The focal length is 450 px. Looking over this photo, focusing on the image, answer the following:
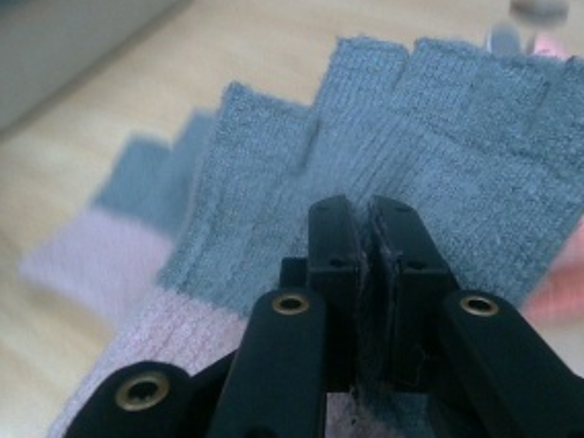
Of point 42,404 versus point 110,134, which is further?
point 110,134

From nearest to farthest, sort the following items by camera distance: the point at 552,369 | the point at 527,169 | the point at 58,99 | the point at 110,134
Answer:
the point at 552,369, the point at 527,169, the point at 110,134, the point at 58,99

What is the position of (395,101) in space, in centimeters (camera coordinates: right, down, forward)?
(3.3, -3.7, 14.1)

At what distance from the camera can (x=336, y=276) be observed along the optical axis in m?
0.077

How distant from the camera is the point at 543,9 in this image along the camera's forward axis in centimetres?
38.3

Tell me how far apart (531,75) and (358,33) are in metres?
0.290

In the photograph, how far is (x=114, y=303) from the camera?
242 mm

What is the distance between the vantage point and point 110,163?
30.6 cm

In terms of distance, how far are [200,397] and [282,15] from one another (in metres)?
0.402

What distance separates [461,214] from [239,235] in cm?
7.3

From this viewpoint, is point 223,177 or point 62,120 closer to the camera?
point 223,177

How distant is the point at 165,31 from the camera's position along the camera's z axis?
398 mm

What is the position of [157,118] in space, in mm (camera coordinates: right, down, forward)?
(-98, -74, 330)

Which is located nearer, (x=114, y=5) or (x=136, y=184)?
(x=136, y=184)

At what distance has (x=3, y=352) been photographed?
0.759 ft

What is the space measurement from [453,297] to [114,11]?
1.221 feet

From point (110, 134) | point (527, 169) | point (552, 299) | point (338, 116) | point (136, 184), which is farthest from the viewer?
point (110, 134)

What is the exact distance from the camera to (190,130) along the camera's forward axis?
0.314 m

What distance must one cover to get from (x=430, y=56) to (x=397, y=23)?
277mm

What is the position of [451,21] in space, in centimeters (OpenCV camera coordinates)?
(13.9, -17.3, 38.1)

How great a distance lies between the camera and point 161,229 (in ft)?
0.862

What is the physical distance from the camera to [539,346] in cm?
6.0

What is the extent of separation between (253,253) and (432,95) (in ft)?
0.249
